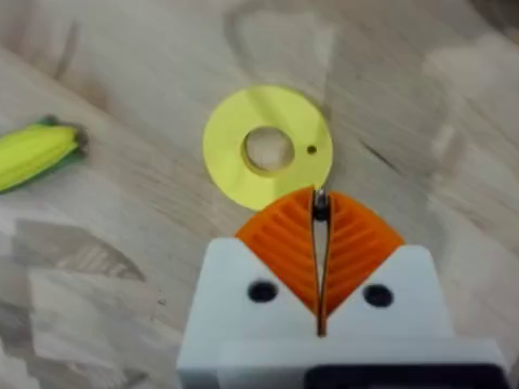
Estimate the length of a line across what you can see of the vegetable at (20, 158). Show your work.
Actual size ≈ 3.5 cm
Edges: (9, 133), (30, 180)
Apparent size = √((30 - 9)² + (180 - 133)²) = 51 px
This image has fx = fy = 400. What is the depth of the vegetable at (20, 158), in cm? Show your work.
Distance from the camera = focal length · actual size / apparent size = 400 · 3.5 / 51 = 27.5 cm
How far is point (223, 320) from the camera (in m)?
0.129
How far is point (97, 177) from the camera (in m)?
0.305
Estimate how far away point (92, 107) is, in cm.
28.7
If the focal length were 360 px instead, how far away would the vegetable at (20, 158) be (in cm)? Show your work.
Distance from the camera = focal length · actual size / apparent size = 360 · 3.5 / 51 = 24.7 cm
